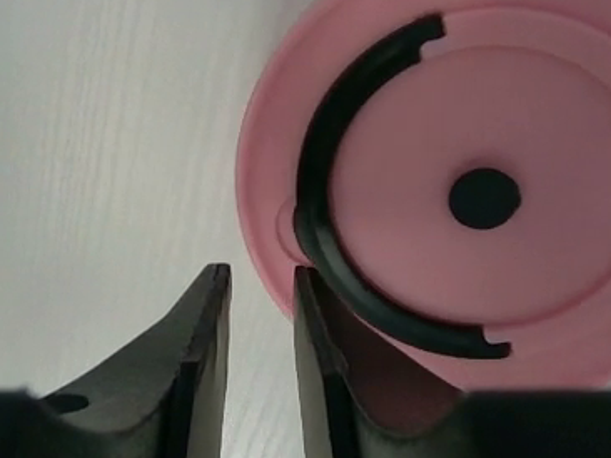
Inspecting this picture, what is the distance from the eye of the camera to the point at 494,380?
0.19m

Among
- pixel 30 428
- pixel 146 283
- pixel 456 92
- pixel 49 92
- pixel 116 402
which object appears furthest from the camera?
pixel 146 283

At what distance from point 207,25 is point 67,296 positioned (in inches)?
4.07

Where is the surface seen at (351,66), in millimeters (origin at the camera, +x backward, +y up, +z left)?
(-157, 39, -11)

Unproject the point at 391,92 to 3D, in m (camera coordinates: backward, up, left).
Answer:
(-0.158, 0.033, -0.021)

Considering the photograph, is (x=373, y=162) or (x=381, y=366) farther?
(x=373, y=162)

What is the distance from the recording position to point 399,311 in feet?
0.59

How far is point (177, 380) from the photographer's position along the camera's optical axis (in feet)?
0.27

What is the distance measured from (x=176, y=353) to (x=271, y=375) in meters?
0.13

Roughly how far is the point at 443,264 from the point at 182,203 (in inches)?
3.02

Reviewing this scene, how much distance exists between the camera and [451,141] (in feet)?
0.53

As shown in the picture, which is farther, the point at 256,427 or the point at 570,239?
the point at 256,427

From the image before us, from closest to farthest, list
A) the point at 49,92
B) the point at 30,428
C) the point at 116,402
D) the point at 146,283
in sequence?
the point at 30,428 < the point at 116,402 < the point at 49,92 < the point at 146,283

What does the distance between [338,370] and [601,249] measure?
0.345 ft

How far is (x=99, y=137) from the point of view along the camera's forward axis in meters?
0.19

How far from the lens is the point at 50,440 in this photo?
0.03 meters

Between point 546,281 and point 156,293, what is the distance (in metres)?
0.12

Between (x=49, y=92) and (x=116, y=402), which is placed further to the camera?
(x=49, y=92)

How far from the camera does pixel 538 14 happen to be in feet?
0.47

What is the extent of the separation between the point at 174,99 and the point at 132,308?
0.240ft

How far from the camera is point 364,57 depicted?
0.511 feet

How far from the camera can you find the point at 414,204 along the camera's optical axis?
0.553ft

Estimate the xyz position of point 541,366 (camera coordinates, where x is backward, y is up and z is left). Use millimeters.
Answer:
(-183, -37, -64)
